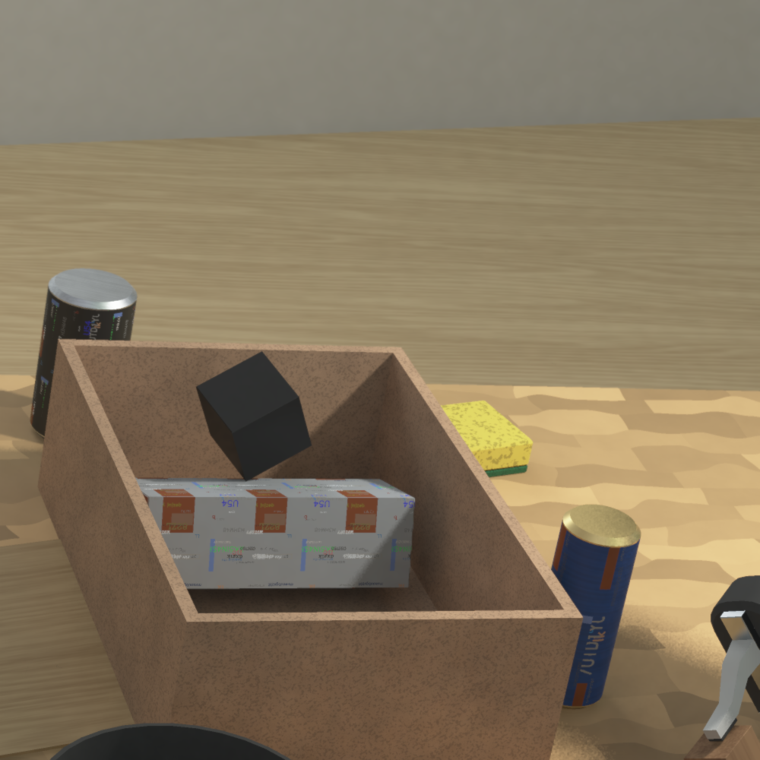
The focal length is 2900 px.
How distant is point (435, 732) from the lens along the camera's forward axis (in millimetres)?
1835

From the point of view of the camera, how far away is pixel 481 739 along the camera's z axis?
184.9 centimetres

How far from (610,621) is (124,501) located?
0.334 metres

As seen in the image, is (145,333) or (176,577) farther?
(145,333)

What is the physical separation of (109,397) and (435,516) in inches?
9.86

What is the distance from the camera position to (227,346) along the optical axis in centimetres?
209.6

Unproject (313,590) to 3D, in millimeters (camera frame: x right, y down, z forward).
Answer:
(-47, 148, 2037)

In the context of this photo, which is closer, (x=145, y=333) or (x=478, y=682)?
(x=478, y=682)

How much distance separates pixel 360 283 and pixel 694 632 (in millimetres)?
2186

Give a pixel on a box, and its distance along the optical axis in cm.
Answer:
(283, 531), 198.0 cm

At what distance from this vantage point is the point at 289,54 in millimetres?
4652

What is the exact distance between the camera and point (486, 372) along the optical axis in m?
4.030

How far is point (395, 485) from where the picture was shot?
6.972 feet

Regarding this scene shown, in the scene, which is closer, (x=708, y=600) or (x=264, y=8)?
(x=708, y=600)

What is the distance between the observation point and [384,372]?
2.141m

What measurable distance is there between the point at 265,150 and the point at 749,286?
804 millimetres

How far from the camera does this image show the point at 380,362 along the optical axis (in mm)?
2136

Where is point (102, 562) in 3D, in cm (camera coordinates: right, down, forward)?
(-18.5, 12.1, 193.0)
